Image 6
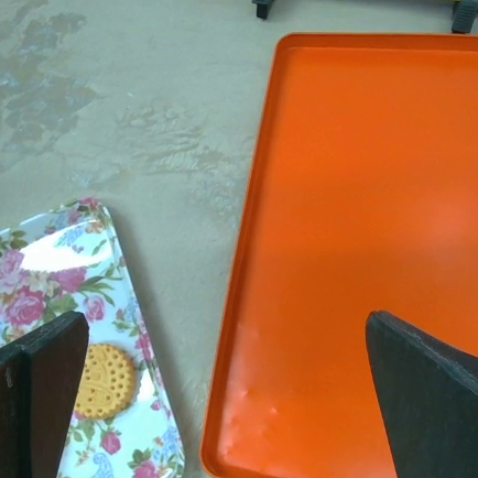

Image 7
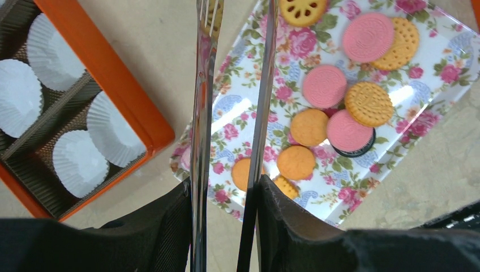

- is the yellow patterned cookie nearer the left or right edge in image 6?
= left
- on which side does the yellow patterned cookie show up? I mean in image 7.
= right
